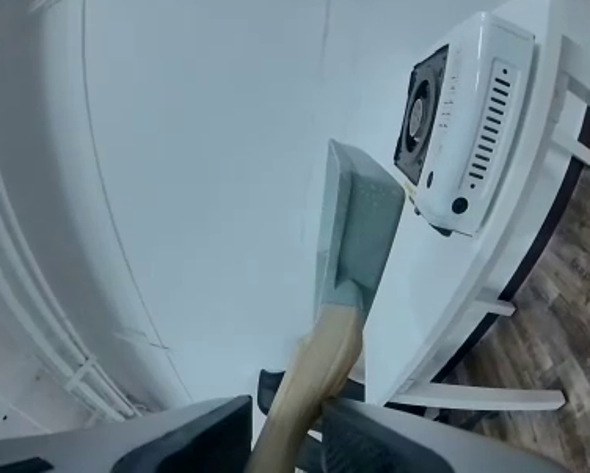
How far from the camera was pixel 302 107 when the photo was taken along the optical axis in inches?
31.39

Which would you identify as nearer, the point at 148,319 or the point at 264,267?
the point at 264,267

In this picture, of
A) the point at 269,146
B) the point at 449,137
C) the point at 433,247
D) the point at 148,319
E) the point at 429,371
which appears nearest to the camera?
the point at 449,137

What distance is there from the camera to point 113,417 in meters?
1.61

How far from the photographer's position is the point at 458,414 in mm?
915

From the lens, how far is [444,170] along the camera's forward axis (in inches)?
10.58

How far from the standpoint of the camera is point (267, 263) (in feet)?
3.67

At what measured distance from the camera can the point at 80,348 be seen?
4.629 ft

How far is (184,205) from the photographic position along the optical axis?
1055 mm

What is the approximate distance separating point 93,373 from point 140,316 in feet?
2.85

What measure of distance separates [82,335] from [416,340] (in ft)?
10.89

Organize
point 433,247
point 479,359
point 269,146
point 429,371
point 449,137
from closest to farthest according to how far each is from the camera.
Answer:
1. point 449,137
2. point 433,247
3. point 269,146
4. point 479,359
5. point 429,371

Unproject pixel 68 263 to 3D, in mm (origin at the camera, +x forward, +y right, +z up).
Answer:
(1498, -1876, -129)

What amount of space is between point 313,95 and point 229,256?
78.3cm

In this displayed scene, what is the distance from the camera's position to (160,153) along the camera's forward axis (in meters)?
0.96

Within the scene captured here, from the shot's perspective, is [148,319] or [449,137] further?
[148,319]

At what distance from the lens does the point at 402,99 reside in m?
0.72

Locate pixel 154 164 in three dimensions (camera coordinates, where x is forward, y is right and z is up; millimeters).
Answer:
(987, -627, 349)

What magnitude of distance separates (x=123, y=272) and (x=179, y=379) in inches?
52.95

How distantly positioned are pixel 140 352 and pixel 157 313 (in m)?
0.87

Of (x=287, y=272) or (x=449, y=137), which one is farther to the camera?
(x=287, y=272)

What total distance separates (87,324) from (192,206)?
2227 millimetres

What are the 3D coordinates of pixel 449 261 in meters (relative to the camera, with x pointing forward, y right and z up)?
(0.352, 0.254, -0.033)
